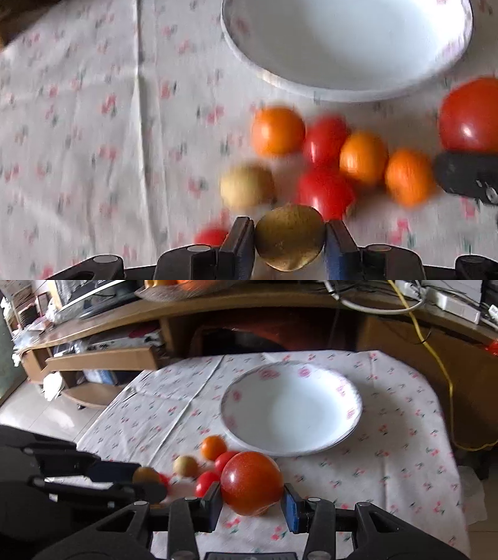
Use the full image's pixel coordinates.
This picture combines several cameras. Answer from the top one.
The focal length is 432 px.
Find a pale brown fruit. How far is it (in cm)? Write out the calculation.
Pixel: (246, 186)
Edge pixels: (220, 193), (273, 179)
Apparent size = √((273 - 220)² + (193 - 179)²) = 55 px
Actual size ≈ 3.0 cm
Distance = focal length × actual size / apparent size = 432 × 3.0 / 55 = 23.6 cm
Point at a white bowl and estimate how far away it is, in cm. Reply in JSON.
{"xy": [443, 55], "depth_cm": 27.7}
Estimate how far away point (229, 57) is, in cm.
31.8
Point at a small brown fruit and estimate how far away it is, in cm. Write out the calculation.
Pixel: (290, 238)
Edge pixels: (290, 204), (290, 272)
Apparent size = 272 - 204 = 68 px
Actual size ≈ 2.4 cm
Distance = focal length × actual size / apparent size = 432 × 2.4 / 68 = 15.2 cm
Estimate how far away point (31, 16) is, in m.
0.37
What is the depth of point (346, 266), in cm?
10.9
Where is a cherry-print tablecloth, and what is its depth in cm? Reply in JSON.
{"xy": [75, 110], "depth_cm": 29.5}
